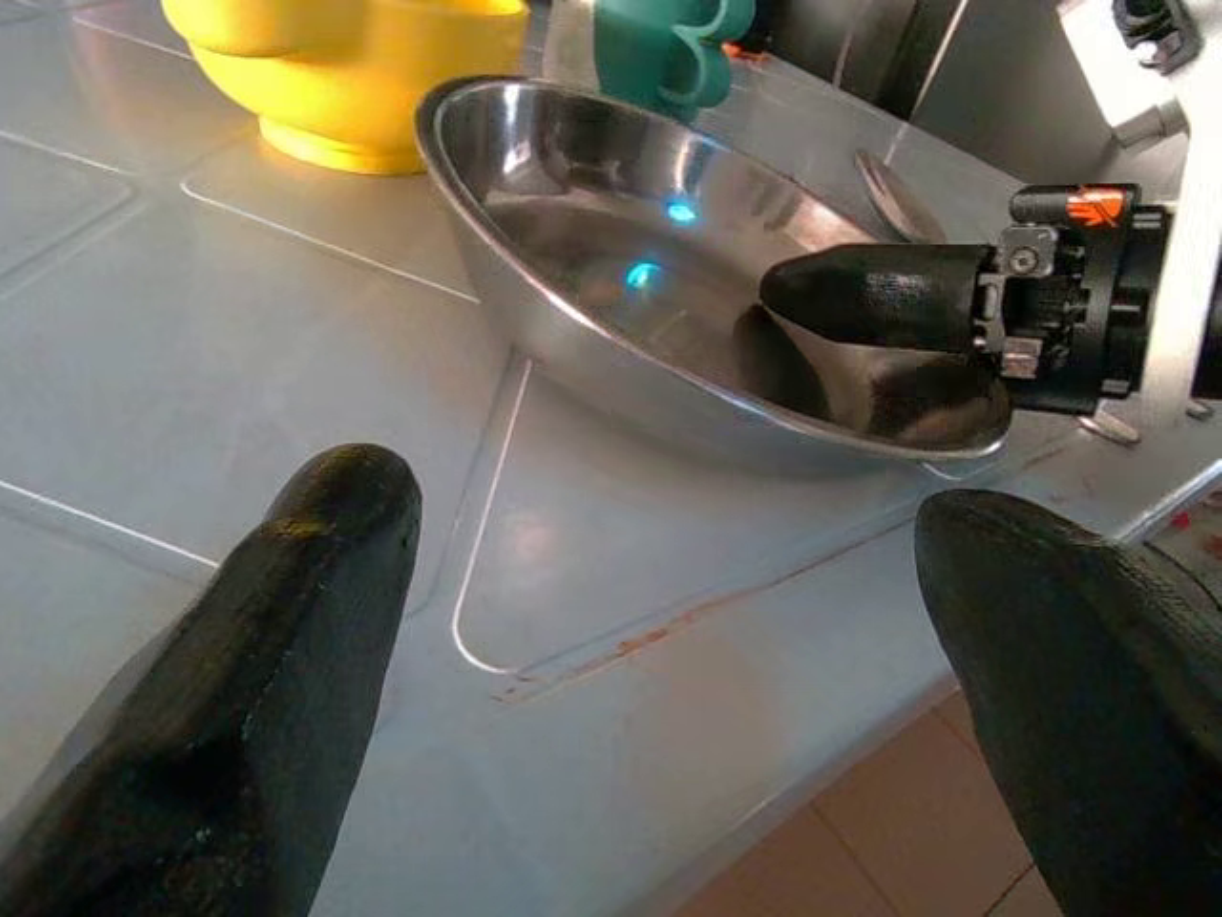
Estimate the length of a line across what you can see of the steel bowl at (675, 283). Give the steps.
True size: about 13.6 cm
Edges: (426, 159), (998, 445)
Size in the image = sqrt((998 - 426)^2 + (445 - 159)^2) = 640 px
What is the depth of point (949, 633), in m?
0.090
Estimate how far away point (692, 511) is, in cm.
16.3
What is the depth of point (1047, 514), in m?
0.086
